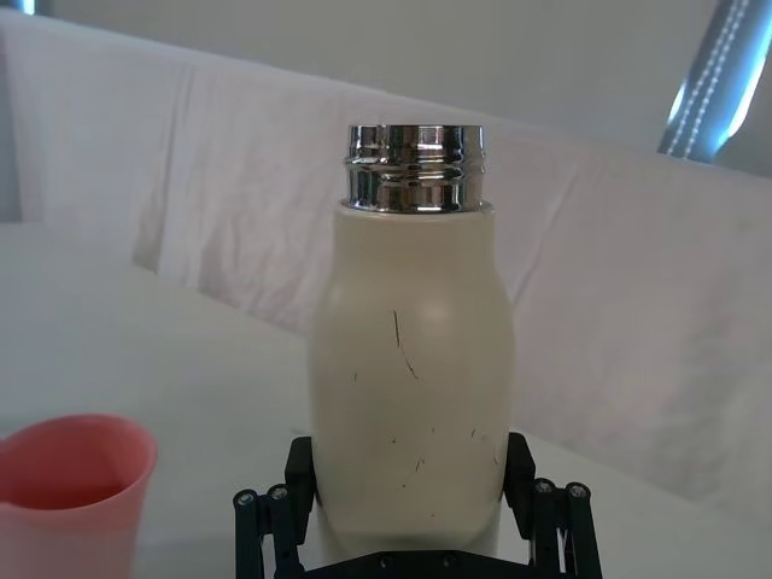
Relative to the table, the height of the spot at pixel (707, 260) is twenty-two centimetres.
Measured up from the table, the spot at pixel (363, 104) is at twenty-nine centimetres.
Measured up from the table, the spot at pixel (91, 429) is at eight centimetres.
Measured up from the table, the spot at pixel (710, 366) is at twelve centimetres.
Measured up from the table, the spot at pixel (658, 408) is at five centimetres.
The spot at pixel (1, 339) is zero centimetres above the table.
